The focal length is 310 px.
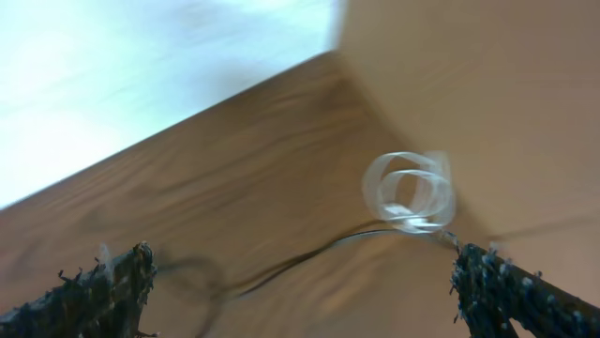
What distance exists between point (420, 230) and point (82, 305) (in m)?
0.443

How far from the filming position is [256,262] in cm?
40.8

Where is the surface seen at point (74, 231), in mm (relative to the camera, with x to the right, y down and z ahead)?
(-300, 86, 406)

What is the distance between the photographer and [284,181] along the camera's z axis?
0.456 m

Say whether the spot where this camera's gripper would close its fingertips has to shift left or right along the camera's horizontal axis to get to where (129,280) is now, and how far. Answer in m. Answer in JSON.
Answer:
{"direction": "left", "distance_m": 0.045}

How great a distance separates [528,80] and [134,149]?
0.501 metres

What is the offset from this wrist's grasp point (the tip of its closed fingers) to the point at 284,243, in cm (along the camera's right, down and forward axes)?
(-1.7, 7.0, 32.6)

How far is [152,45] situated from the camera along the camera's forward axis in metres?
0.345

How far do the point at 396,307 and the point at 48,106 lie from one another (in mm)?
479

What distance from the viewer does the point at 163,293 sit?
0.385 m

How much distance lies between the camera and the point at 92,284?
0.230 ft

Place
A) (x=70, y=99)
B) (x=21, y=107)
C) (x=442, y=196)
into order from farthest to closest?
1. (x=442, y=196)
2. (x=70, y=99)
3. (x=21, y=107)

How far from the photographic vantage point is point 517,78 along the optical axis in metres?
0.296

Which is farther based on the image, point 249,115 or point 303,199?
point 249,115

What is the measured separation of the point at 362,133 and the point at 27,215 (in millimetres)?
496

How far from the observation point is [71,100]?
340mm

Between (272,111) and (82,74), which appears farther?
(272,111)

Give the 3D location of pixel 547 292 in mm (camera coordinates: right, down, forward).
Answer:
(55, 27, 66)

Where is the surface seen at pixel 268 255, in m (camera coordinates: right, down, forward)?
(-0.038, 0.120, 0.412)

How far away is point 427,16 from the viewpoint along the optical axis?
0.346 meters

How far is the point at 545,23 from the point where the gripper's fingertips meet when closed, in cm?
30.6

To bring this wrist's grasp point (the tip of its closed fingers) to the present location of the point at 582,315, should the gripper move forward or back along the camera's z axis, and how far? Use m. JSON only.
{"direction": "back", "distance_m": 0.036}

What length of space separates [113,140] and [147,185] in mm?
78

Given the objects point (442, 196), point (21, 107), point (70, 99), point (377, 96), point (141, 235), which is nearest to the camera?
point (21, 107)

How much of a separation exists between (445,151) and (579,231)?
16.9 centimetres

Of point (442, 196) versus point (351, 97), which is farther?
point (351, 97)

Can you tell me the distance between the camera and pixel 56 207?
1.368 feet
